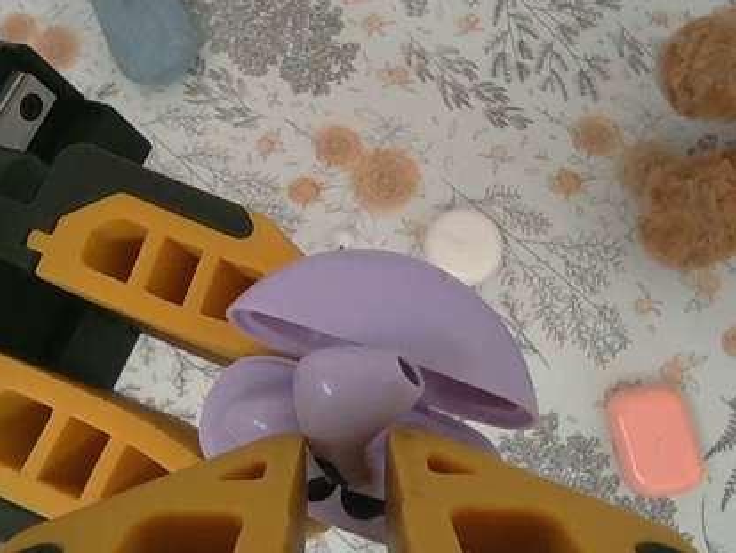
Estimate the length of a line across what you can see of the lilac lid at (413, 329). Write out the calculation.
Physical span ≈ 3.9 cm
Edge pixels: (266, 276), (527, 370)
Span in the image = √((527 - 266)² + (370 - 276)²) = 277 px
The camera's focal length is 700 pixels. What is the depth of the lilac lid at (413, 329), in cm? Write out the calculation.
Depth = focal length × physical span / span in the image = 700 × 3.9 / 277 = 9.9 cm
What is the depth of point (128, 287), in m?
0.122
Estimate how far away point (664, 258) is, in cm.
38.9
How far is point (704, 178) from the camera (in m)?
0.381
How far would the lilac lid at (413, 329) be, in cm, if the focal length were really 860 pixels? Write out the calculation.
Depth = focal length × physical span / span in the image = 860 × 3.9 / 277 = 12.1 cm
